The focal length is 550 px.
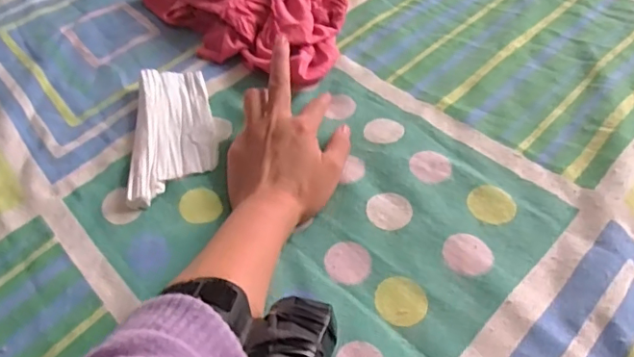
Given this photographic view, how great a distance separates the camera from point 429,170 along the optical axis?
44.9cm

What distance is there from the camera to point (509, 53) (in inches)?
21.66

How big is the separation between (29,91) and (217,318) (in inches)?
15.50

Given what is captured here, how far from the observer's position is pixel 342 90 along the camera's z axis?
0.533m

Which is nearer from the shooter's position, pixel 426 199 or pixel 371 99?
pixel 426 199

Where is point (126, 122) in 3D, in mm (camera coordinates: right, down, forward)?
(-178, -52, 506)

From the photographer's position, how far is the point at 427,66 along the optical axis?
1.805 ft

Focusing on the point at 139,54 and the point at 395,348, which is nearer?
the point at 395,348

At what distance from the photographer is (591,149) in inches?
17.70

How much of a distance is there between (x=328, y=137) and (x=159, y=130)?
0.497 feet

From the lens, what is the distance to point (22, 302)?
1.268ft

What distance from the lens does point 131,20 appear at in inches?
24.82

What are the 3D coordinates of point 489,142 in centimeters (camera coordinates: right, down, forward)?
(14.7, -3.1, 46.8)

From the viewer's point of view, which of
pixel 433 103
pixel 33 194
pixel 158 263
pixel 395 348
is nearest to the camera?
pixel 395 348

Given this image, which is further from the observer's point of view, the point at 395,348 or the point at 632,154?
the point at 632,154

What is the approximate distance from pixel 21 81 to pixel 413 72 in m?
0.403

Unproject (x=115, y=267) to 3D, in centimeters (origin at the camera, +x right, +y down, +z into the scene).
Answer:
(-14.6, 6.5, 40.0)

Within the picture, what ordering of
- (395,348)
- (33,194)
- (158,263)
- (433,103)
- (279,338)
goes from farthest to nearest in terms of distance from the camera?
(433,103) > (33,194) > (158,263) > (395,348) > (279,338)

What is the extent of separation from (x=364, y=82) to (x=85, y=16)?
35.7cm

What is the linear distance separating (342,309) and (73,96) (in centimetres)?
35.2

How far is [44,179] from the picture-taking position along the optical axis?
46.1 centimetres

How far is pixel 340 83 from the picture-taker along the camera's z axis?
53.9cm

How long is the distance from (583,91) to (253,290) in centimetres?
35.8
